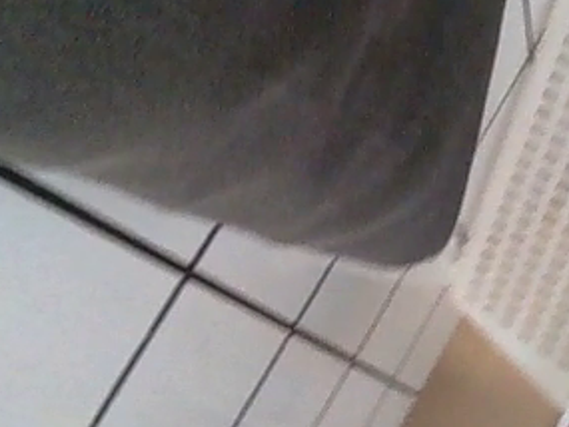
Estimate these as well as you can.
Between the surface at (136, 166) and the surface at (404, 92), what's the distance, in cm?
6.1 cm.
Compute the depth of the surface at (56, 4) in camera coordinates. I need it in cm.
9.8 cm.
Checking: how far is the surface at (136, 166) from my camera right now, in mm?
125 mm.
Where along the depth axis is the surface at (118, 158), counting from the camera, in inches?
4.8 in.
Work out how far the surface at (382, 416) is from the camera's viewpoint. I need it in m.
0.534 m.
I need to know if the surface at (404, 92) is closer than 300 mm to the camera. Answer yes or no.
Yes.
